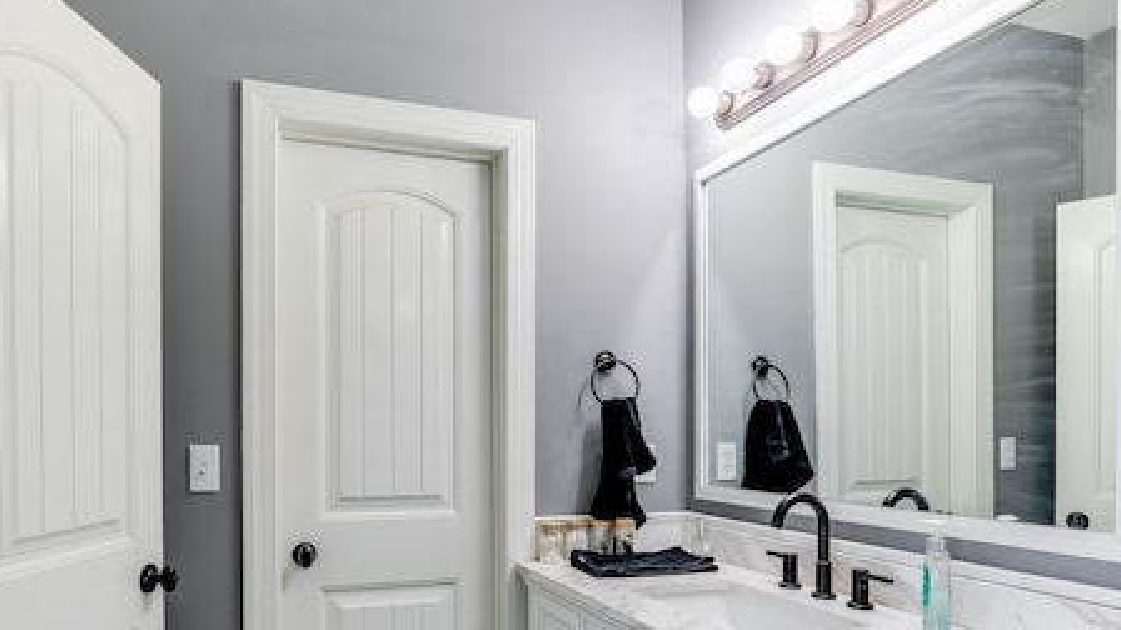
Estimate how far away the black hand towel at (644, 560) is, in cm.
179.1
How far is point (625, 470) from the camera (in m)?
1.934
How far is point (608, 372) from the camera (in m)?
2.006
